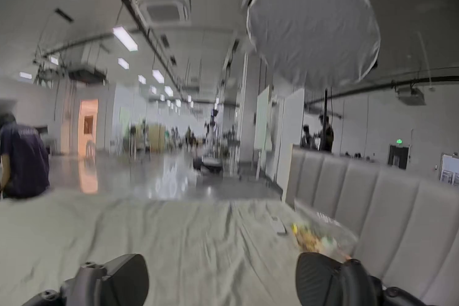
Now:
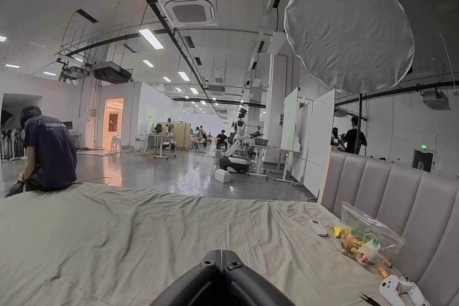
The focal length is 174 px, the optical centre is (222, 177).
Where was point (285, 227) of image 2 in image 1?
[243, 227]
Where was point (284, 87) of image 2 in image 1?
[258, 86]
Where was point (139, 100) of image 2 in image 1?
[114, 102]
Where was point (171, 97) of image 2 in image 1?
[146, 98]
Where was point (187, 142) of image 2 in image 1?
[161, 144]
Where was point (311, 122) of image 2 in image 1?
[282, 120]
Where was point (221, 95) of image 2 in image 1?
[196, 95]
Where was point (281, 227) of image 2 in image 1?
[239, 226]
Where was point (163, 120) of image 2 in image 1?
[138, 122]
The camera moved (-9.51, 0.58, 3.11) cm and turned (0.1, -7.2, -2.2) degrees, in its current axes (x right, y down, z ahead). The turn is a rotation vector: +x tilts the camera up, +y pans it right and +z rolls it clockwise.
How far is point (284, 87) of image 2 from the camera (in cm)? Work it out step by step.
Same point in image 1: (258, 86)
Lens distortion: too large to triangulate
Estimated depth ~ 525.3 cm
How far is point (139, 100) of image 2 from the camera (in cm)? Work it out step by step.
Same point in image 1: (114, 102)
Lens distortion: too large to triangulate
Estimated depth ~ 602.9 cm
